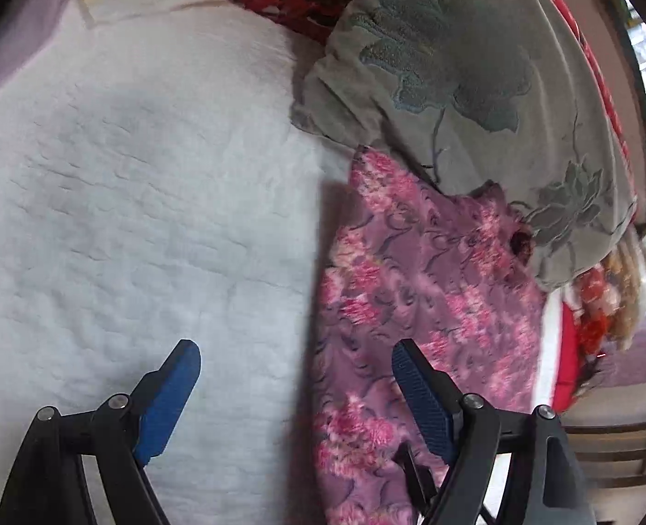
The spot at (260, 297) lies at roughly 6.0in from the camera.
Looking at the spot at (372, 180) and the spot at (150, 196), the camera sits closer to the spot at (150, 196).
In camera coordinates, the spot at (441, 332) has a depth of 8.3in.
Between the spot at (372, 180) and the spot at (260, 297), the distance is 4.2in.
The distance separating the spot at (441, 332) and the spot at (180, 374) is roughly 7.5in.
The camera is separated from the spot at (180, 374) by 3.4in.
